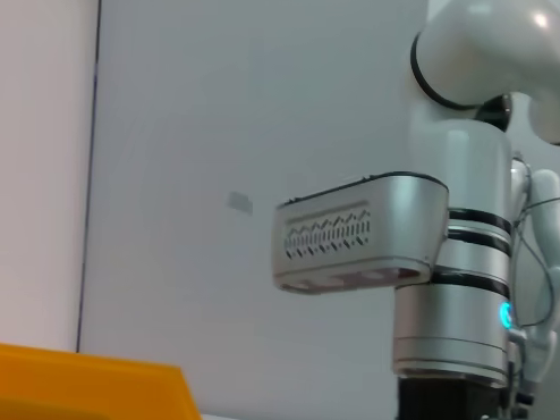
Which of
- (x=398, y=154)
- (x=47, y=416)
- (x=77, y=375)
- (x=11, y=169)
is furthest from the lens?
(x=398, y=154)

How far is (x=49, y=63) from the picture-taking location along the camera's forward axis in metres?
0.767

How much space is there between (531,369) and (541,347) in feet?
0.277

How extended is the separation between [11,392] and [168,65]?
17.41 inches

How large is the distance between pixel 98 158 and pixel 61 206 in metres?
0.087

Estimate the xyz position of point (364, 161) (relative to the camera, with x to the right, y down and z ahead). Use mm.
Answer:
(99, -56, 818)

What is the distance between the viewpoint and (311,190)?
828mm

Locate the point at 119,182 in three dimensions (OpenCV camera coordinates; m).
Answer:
(-0.202, -0.035, 0.863)

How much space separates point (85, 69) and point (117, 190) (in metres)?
0.151

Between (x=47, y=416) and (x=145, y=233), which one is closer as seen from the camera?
(x=47, y=416)

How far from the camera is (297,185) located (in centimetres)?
83.0

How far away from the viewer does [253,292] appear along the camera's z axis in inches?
32.99

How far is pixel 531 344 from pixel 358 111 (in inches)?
67.85

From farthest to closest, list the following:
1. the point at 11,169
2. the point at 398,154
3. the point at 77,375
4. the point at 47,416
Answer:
the point at 398,154
the point at 11,169
the point at 77,375
the point at 47,416

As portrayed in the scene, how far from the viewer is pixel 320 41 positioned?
0.825 m

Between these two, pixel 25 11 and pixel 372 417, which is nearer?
pixel 25 11

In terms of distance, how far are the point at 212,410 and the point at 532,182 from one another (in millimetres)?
1805

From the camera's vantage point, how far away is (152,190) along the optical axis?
85.7cm

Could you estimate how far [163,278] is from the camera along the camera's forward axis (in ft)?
2.805

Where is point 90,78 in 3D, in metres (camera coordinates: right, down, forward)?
(-0.236, -0.163, 0.854)

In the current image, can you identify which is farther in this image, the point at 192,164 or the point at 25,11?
the point at 192,164

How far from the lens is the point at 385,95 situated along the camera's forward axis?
2.672 ft

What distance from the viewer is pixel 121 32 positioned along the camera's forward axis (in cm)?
86.1
